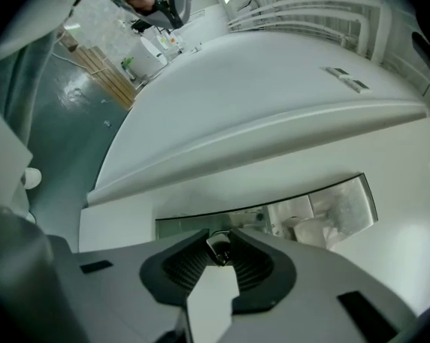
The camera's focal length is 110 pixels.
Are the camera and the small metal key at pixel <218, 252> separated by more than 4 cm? Yes.
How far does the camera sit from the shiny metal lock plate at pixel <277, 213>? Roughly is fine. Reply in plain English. The shiny metal lock plate at pixel <277, 213> is at a depth of 11 cm.
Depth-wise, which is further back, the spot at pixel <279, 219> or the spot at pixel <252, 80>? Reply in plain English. Of the spot at pixel <279, 219> and the spot at pixel <252, 80>, the camera is farther from the spot at pixel <252, 80>.
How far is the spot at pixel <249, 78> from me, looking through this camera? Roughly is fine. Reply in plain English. In camera coordinates, the spot at pixel <249, 78> has a depth of 35 cm.
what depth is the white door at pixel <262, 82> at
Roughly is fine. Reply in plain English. From the lens, the white door at pixel <262, 82> is about 31 cm away.
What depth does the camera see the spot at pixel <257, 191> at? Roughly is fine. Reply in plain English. The camera sees the spot at pixel <257, 191> at a depth of 14 cm.
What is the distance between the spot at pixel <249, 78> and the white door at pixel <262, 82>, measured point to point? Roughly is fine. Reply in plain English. The distance separating the spot at pixel <249, 78> and the white door at pixel <262, 82> is roughly 7 cm.
